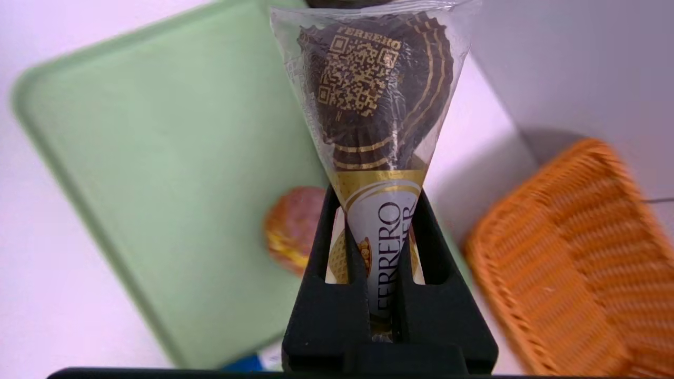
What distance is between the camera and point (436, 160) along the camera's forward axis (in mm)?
376

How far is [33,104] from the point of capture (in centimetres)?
27.4

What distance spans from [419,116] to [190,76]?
0.963 feet

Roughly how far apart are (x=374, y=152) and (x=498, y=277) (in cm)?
24.5

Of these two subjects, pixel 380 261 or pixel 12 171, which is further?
pixel 12 171

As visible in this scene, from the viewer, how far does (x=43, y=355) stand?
253mm

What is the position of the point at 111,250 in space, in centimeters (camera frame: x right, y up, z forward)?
(-18.4, -4.7, 27.3)

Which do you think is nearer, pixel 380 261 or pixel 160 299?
pixel 380 261

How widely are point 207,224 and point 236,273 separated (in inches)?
1.98

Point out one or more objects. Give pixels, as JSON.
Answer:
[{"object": "clear-wrapped chocolate pack", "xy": [374, 95]}]

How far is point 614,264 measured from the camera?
36.6cm

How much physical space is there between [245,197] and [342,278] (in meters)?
0.238

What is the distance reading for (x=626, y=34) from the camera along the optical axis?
0.916 ft

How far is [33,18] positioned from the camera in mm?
286

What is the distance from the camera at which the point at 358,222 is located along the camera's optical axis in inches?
3.21

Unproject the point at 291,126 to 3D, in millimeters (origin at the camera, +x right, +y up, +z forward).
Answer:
(-47, 64, 333)

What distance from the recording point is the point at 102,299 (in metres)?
0.268
